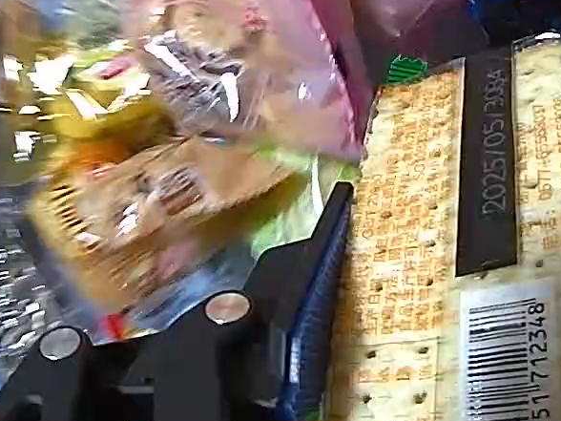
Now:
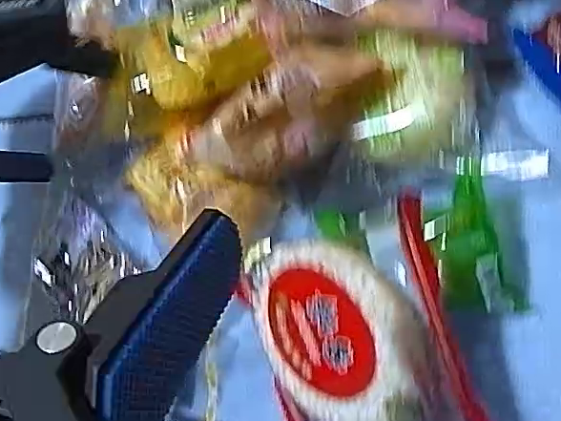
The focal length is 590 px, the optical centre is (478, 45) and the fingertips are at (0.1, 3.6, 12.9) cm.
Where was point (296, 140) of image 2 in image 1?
[173, 265]
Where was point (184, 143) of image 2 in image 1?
[80, 193]
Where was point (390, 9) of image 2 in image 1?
[286, 126]
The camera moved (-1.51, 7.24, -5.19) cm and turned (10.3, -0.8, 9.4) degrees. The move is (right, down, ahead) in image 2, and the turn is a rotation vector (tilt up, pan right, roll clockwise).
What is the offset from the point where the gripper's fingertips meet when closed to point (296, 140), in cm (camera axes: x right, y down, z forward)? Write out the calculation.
Same point in image 1: (173, 265)
Lens distortion: too large to triangulate
Estimated depth ≈ 19.2 cm
Right of the camera ≈ -6.2 cm
Down from the camera ≈ 3.2 cm
From the fingertips = (right, down, depth) - fingertips = (-6.2, 3.2, 19.2) - (0.1, 3.6, 12.9) = (-6.3, -0.4, 6.3) cm
Between the fingers? no
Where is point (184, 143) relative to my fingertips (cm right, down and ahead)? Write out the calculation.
Same point in image 1: (80, 193)
Lens distortion: too large to triangulate
Estimated depth ≈ 22.5 cm
Right of the camera ≈ -12.4 cm
Down from the camera ≈ 4.2 cm
From the fingertips = (right, down, depth) - fingertips = (-12.4, 4.2, 22.5) - (0.1, 3.6, 12.9) = (-12.5, 0.6, 9.6) cm
Between the fingers? no
